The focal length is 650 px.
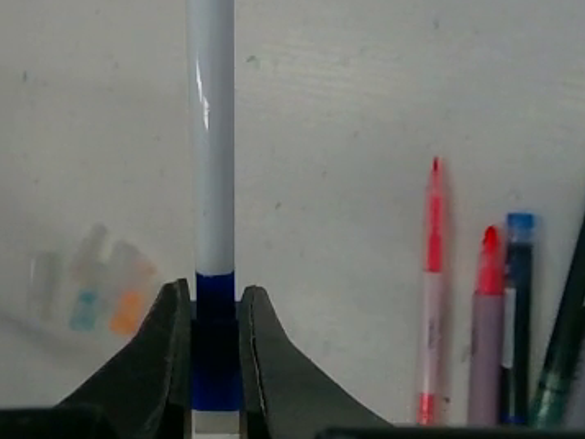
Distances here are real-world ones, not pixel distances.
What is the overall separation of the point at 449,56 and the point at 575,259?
0.090 m

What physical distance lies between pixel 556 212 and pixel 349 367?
0.106 meters

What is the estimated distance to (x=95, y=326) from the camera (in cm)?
35.2

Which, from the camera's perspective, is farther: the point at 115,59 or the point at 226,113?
the point at 115,59

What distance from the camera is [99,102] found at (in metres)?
0.344

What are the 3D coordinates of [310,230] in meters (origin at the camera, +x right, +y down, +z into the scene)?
(0.007, 0.004, 0.291)

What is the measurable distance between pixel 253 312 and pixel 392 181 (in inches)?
6.34

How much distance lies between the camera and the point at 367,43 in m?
0.275

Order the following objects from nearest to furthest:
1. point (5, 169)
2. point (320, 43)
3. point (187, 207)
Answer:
point (320, 43)
point (187, 207)
point (5, 169)

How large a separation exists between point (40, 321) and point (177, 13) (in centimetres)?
19.7

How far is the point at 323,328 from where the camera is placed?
291mm

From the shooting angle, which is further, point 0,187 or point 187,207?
point 0,187

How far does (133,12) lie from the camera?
1.083 ft

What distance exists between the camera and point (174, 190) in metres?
0.324

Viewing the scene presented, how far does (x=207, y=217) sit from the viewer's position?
136 mm

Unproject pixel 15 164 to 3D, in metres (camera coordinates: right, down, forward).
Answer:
(-0.169, -0.033, 0.376)

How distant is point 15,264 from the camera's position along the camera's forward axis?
379 mm

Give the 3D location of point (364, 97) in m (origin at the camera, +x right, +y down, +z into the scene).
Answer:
(0.030, -0.052, 0.277)

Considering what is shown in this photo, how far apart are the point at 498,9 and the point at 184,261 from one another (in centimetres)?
18.2

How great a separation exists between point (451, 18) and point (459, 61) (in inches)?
0.69

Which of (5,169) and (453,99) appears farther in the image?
(5,169)

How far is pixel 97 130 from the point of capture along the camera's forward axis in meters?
0.345

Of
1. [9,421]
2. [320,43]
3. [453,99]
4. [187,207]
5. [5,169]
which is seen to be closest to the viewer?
[9,421]
